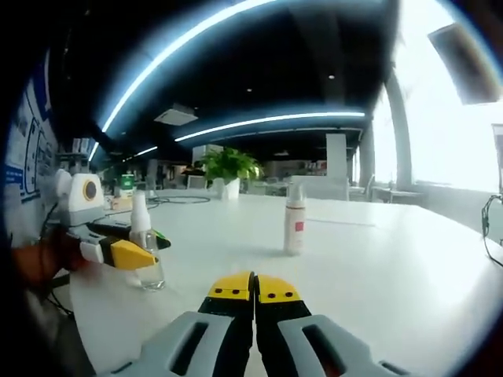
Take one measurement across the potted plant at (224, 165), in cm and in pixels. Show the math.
True span ≈ 25.5 cm
Endpoints: (208, 151), (239, 180)
Span in the image = √((239 − 208)² + (180 − 151)²) = 42 px
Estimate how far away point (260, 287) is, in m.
0.082
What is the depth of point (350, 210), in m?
0.624
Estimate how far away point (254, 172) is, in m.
1.018
